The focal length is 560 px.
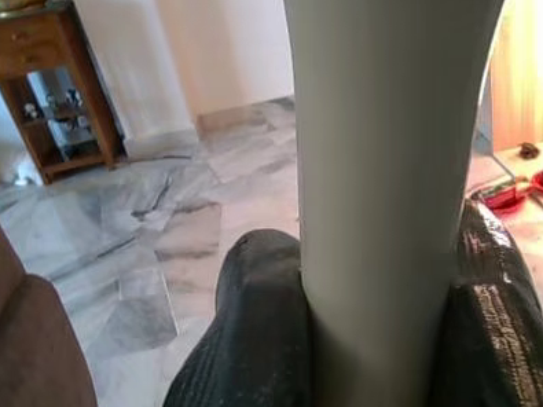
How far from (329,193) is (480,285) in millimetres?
26

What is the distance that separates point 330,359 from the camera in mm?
76

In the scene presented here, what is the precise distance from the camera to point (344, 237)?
0.067 m

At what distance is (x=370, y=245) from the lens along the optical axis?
66 millimetres

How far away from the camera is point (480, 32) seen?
5.9 centimetres

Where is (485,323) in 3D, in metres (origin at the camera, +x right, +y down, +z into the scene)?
(0.026, 0.015, 0.067)

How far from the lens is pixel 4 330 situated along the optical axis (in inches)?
32.76

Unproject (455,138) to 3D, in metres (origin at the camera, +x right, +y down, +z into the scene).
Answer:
(0.021, -0.007, 0.063)

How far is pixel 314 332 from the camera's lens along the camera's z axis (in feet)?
0.250

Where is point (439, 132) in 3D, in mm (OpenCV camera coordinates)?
(18, -8, 61)

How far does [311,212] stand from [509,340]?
0.028 m

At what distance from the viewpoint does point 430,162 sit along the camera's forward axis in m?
0.062

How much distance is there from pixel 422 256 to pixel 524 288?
0.065 ft

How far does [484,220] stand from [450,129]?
0.039 meters

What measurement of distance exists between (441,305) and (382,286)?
1.1cm

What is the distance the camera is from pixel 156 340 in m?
1.390

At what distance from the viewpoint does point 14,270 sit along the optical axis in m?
0.887
